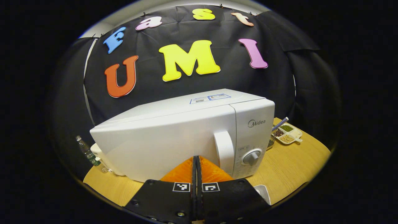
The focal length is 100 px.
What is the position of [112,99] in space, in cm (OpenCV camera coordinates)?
(-57.8, -10.7, 48.7)

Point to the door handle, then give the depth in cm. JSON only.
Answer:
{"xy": [224, 152], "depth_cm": 11.0}

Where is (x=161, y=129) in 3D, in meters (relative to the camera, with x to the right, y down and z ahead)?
(-0.048, 0.024, 0.122)

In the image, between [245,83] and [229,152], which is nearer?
[229,152]

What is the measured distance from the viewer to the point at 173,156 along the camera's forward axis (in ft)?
0.456

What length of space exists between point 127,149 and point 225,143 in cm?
16.3

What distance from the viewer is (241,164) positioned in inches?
6.13

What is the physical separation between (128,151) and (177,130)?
0.368 ft

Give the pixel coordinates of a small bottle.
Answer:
(88, 152)

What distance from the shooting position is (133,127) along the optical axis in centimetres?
12.1

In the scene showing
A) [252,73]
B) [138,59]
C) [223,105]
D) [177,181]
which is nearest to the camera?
[177,181]

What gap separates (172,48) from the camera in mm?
487

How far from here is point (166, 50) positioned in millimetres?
485

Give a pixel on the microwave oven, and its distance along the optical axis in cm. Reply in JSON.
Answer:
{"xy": [186, 131], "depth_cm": 12.4}

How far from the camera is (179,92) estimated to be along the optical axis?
0.562m

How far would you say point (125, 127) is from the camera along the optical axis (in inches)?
4.80

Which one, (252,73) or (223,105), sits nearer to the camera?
(223,105)

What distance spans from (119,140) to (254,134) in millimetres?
222

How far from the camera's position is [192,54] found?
0.511m

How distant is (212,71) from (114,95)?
66.8 centimetres
